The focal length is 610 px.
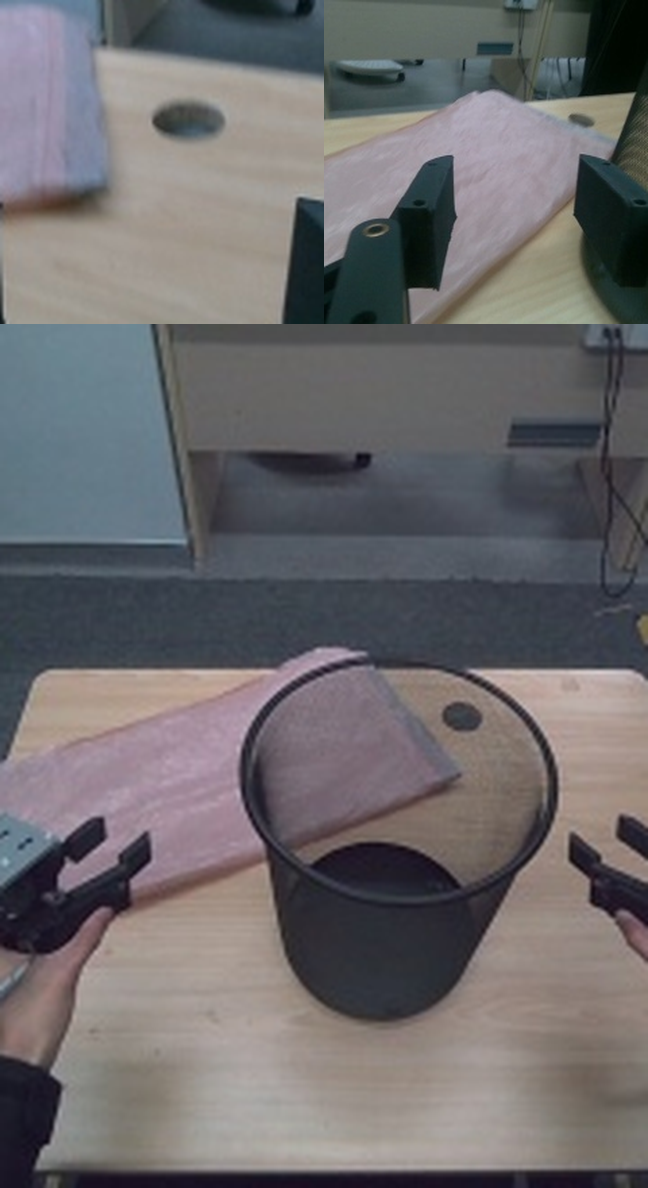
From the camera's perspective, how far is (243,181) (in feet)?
1.237

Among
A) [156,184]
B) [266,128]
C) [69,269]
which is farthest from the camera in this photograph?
[266,128]

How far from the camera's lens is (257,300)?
30.0cm

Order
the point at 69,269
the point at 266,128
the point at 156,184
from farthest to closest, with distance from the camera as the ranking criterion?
1. the point at 266,128
2. the point at 156,184
3. the point at 69,269

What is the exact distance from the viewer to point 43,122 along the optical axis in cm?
42.5

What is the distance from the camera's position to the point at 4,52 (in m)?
0.511

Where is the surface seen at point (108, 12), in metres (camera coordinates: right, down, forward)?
(-0.151, -0.405, 1.700)

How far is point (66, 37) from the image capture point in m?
0.509

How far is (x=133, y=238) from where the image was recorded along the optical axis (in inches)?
13.15

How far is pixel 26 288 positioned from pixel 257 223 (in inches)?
5.22

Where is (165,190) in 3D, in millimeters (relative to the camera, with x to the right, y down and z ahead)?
(1, 17, 369)

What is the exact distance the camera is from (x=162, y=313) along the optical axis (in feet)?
0.956

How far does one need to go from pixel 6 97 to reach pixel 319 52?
1.531 m

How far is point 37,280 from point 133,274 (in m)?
0.049

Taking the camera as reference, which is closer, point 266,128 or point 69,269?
point 69,269

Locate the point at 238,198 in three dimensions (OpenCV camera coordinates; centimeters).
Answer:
(4.3, 2.2, 36.5)

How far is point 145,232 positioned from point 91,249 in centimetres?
3.2

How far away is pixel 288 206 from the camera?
36.0 centimetres

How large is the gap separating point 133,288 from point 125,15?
5.185 ft

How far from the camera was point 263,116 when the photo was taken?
1.442 feet
